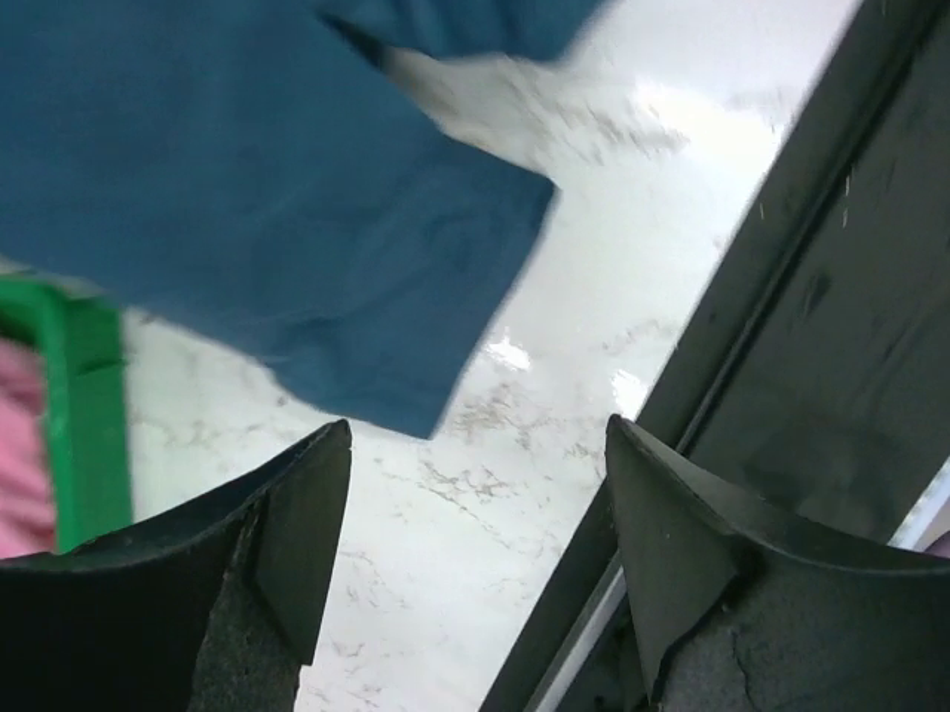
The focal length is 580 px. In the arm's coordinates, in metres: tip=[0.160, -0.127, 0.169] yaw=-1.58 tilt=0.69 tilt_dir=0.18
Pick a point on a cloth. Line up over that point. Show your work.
Cloth: at (27, 511)
Where the gripper would land: (529, 329)
Error right in the picture ~ -0.259 m
Error up in the picture ~ -0.091 m
Picture right, in the arm's axes = (cos(yaw), sin(yaw)) = (cos(-1.58), sin(-1.58)) = (-0.009, -1.000)
Picture up, in the arm's axes = (-sin(yaw), cos(yaw)) = (1.000, -0.009)
Move = error right * picture right + error up * picture up = -0.259 * (-0.009, -1.000) + (-0.091) * (1.000, -0.009) = (-0.089, 0.260) m
New position = tip + move = (0.160, -0.127) + (-0.089, 0.260) = (0.071, 0.133) m
Length of the move = sqrt((-0.089)**2 + 0.260**2) = 0.275 m
Already lined up (within 0.02 m)? 0.275 >= 0.02, so no
